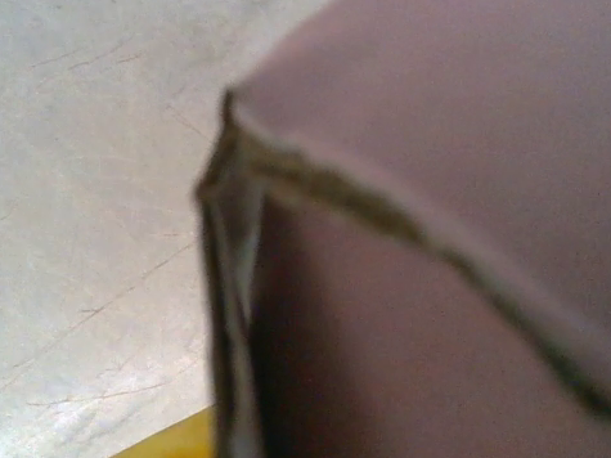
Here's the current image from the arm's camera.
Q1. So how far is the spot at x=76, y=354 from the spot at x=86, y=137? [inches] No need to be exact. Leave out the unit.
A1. 4

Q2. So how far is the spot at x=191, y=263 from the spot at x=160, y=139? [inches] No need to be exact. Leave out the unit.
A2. 2

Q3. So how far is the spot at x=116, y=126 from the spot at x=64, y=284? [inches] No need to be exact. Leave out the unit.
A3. 3

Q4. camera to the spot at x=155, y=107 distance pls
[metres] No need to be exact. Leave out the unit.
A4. 0.21

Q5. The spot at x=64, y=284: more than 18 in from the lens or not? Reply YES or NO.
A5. NO.

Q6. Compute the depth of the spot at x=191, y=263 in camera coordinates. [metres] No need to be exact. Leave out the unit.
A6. 0.23

